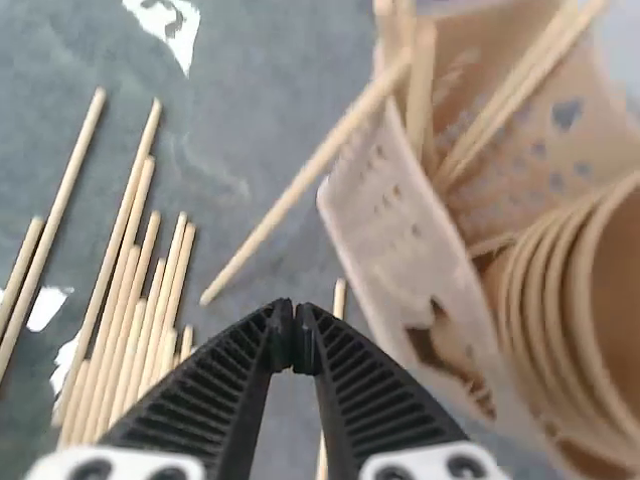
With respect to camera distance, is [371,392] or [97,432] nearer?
[371,392]

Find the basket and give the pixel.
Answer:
[386, 230]

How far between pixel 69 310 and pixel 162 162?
4.00 inches

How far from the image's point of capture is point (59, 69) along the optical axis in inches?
11.50

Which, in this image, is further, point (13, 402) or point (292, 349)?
point (13, 402)

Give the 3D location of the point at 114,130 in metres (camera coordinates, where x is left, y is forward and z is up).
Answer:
(0.128, 0.288, 0.068)

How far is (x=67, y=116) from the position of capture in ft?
0.939

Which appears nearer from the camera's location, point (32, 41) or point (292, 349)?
point (292, 349)

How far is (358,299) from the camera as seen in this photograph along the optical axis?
0.929 feet

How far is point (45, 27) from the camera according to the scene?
0.298m

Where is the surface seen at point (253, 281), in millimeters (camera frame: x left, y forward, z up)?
(41, 278, -25)

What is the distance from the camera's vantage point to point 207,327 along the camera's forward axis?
0.269 m

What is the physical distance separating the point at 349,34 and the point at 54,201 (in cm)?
22.5

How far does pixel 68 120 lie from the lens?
0.286m

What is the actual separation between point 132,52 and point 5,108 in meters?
0.084

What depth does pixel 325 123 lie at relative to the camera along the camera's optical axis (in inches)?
12.14

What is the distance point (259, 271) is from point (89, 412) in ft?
0.391

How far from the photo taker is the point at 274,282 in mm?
280
